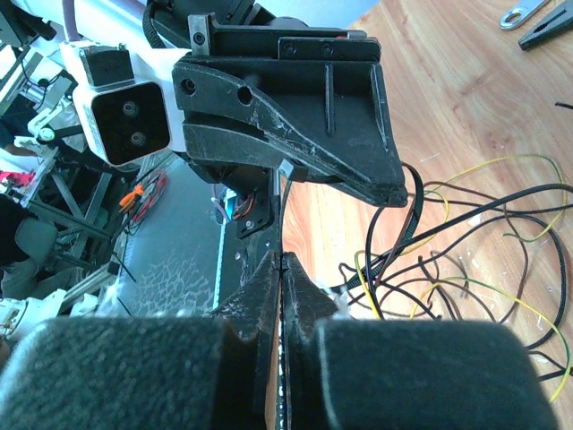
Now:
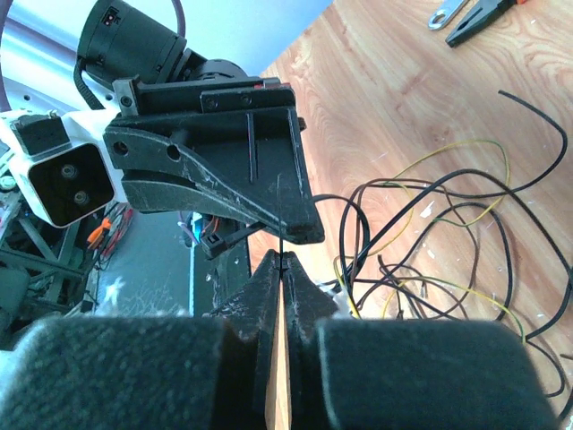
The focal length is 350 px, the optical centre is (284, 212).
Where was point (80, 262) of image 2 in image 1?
[104, 223]
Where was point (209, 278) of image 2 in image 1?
[238, 256]
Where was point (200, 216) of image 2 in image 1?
[234, 193]
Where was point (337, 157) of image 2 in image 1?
hidden
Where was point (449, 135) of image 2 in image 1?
[510, 144]
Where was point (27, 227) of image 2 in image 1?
[59, 183]
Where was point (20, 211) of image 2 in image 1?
[53, 167]
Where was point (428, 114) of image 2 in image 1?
[488, 118]
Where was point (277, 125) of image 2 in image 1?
moved
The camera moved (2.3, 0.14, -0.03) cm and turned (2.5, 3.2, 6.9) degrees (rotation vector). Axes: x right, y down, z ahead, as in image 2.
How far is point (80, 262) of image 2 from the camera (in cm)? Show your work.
Same point in image 1: (104, 223)
Lens distortion: small
Without the rotation = (104, 223) rotated by (-2.5, -3.2, -6.9) degrees = (82, 262)
Parallax in x = 82 - 80 = 2 px, too small to triangulate
Estimated depth ~ 354.4 cm
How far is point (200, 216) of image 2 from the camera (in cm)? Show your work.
Same point in image 1: (234, 193)
Lens distortion: small
Without the rotation = (234, 193) rotated by (-2.5, -3.2, -6.9) degrees = (213, 216)
Parallax in x = 213 - 200 = 13 px
Pixels from centre = 213 - 284 = -71 px
Depth = (focal length * move right - pixels from centre * move ahead) / parallax = (350 * 2.3 - (-71) * (-0.03)) / 13 = (805 - 2.13) / 13 = 802.87 / 13 = 61.8 cm
